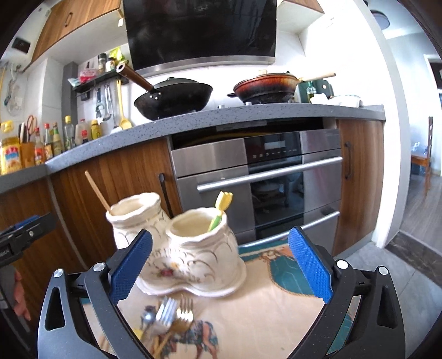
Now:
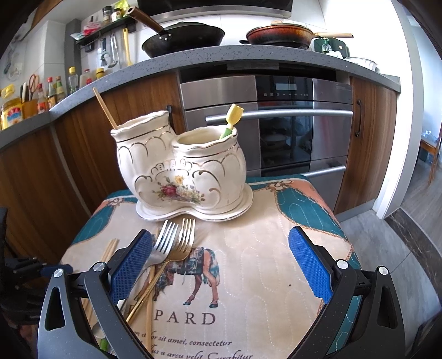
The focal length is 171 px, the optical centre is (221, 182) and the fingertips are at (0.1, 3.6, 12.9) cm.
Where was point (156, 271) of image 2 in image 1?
[160, 340]
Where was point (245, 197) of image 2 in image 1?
[239, 272]
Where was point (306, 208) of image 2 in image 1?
[298, 276]
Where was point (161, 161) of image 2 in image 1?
[157, 248]
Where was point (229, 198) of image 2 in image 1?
[223, 277]
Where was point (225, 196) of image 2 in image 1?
[219, 277]
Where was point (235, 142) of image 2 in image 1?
[226, 228]
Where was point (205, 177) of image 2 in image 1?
[199, 266]
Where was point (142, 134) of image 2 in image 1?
[136, 223]
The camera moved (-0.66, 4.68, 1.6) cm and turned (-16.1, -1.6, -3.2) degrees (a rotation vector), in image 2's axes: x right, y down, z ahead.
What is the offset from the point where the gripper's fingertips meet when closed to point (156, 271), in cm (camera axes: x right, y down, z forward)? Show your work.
In image 1: (160, 340)
Lens distortion: too large to triangulate
Estimated depth ≈ 17.4 cm
Right of the camera ≈ -7.8 cm
Down from the camera ≈ 10.7 cm
Offset = (right, down, depth) − fingertips = (-7.8, 10.7, 17.4) − (0.1, 3.6, 12.9) = (-7.9, 7.1, 4.5) cm
Would the fingertips close on that exact spot? no
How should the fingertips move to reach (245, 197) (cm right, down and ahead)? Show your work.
In image 1: (239, 272)
Lens distortion: too large to triangulate
Estimated depth ≈ 24.1 cm
Right of the camera = (x − centre x) × depth / focal length = (245 − 221) × 24.1 / 171 = 3.4 cm
Down from the camera = (y − centre y) × depth / focal length = (197 − 182) × 24.1 / 171 = 2.1 cm
Offset = (right, down, depth) − fingertips = (3.4, 2.1, 24.1) − (0.1, 3.6, 12.9) = (3.3, -1.5, 11.2) cm
Would the fingertips close on that exact spot? no
